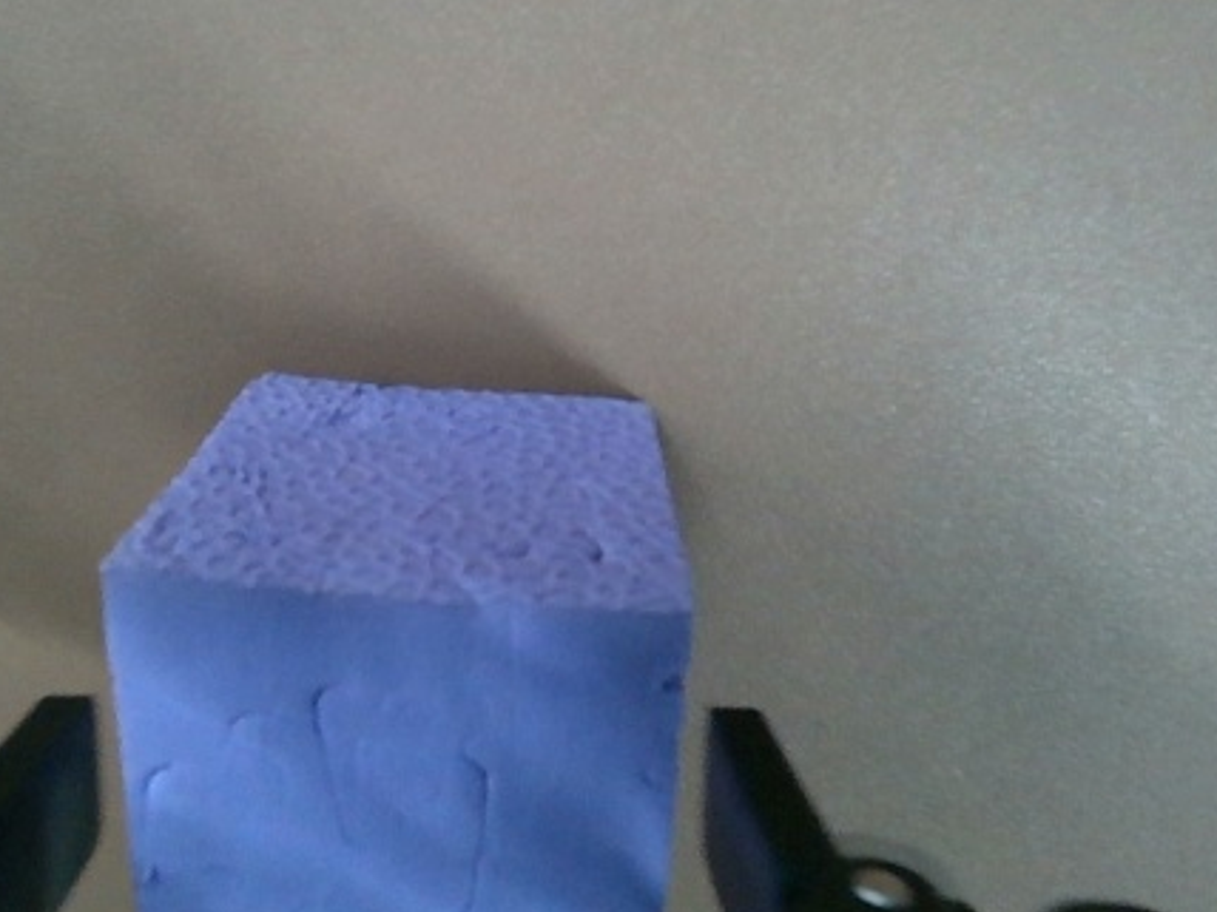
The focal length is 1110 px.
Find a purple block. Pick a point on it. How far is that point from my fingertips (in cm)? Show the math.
Where the fingertips would meet: pixel (403, 766), depth ≈ 16.4 cm
Purple block: pixel (396, 615), depth ≈ 10.8 cm
Ahead = object depth - fingertip depth = 10.8 - 16.4 = -5.6 cm
Right of the fingertips ≈ 0.3 cm
Down from the fingertips ≈ -3.6 cm
Distance = sqrt(ahead^2 + right^2 + down^2) = sqrt((-5.6)^2 + 0.3^2 + (-3.6)^2) = 6.7 cm
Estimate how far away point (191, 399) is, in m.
0.168
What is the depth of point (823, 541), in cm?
16.9
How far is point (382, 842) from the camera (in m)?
0.115
